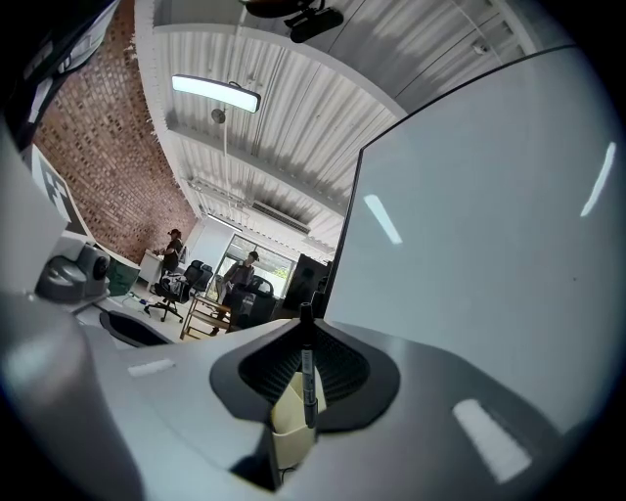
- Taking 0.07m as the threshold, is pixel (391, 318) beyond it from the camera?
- yes
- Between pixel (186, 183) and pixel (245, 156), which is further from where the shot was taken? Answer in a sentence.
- Pixel (186, 183) is further.
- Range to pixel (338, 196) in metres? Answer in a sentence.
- It's 2.35m away.
